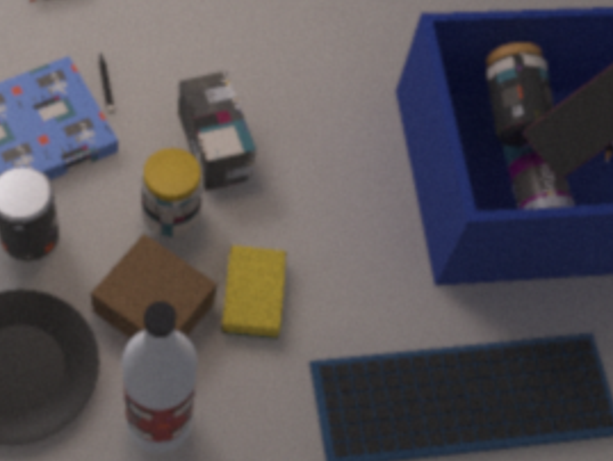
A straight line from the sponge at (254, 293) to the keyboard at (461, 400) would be 0.28 meters long.
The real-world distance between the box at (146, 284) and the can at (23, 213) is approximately 0.17 meters.
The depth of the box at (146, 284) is 1.29 meters.
